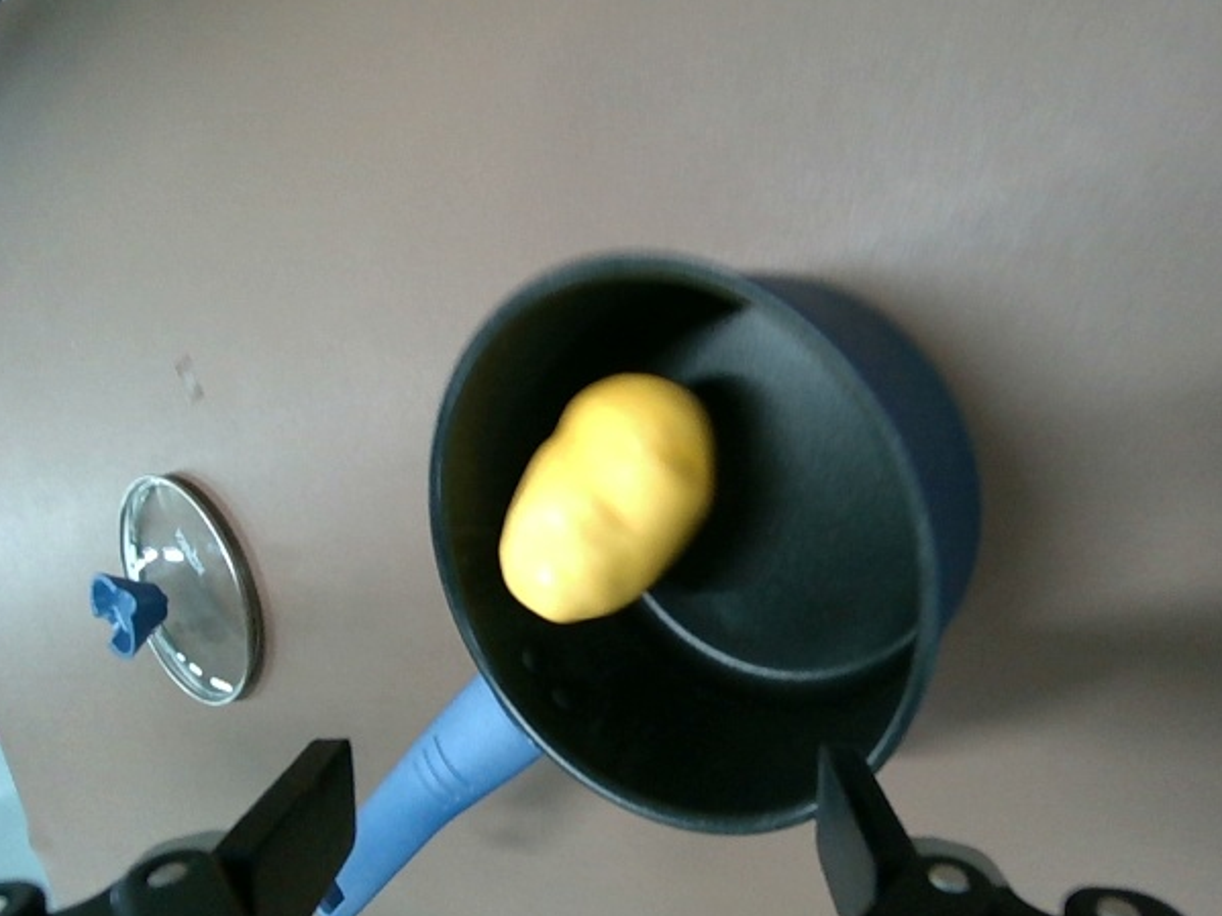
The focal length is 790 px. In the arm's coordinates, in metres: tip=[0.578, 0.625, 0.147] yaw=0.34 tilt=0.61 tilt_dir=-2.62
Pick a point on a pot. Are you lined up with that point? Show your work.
Pot: at (804, 574)
Where the gripper would land if it went straight down: (837, 569)
Error right in the picture ≈ -0.012 m
Error up in the picture ≈ -0.004 m
Picture right, in the arm's axes = (cos(yaw), sin(yaw)) = (cos(0.34), sin(0.34)) = (0.943, 0.333)
Picture up, in the arm's axes = (-sin(yaw), cos(yaw)) = (-0.333, 0.943)
Move = error right * picture right + error up * picture up = -0.012 * (0.943, 0.333) + (-0.004) * (-0.333, 0.943) = (-0.010, -0.008) m
Target = tip + move = (0.578, 0.625) + (-0.010, -0.008) = (0.568, 0.617) m
Distance to move = sqrt((-0.010)^2 + (-0.008)^2) = 0.013 m
Lined up (within 0.02 m)? 0.013 < 0.02, so yes
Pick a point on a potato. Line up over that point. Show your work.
Potato: at (604, 498)
Where the gripper would land if it went straight down: (837, 569)
Error right in the picture ≈ -0.059 m
Error up in the picture ≈ 0.029 m
Picture right, in the arm's axes = (cos(yaw), sin(yaw)) = (cos(0.34), sin(0.34)) = (0.943, 0.333)
Picture up, in the arm's axes = (-sin(yaw), cos(yaw)) = (-0.333, 0.943)
Move = error right * picture right + error up * picture up = -0.059 * (0.943, 0.333) + 0.029 * (-0.333, 0.943) = (-0.065, 0.008) m
Target = tip + move = (0.578, 0.625) + (-0.065, 0.008) = (0.513, 0.633) m
Distance to move = sqrt((-0.065)^2 + 0.008^2) = 0.065 m
Already lined up (within 0.02 m)? 0.065 >= 0.02, so no
